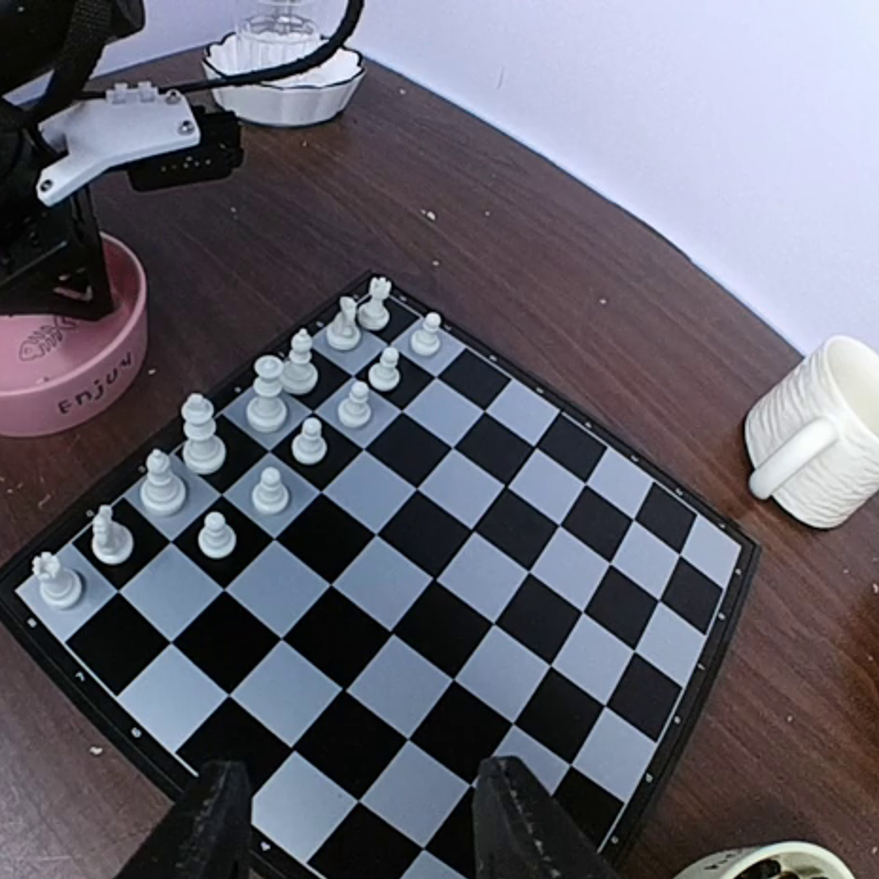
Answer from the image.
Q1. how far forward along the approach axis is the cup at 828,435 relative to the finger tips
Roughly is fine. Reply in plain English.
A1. About 20 cm.

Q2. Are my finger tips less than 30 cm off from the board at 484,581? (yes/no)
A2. Yes

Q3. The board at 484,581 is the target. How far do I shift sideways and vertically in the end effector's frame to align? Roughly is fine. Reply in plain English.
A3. Shift 6 cm right and 8 cm down.

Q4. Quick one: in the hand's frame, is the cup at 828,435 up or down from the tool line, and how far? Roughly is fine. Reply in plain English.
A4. It's 2 cm down.

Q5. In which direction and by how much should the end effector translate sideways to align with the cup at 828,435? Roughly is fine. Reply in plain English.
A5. Just about 26 cm right.

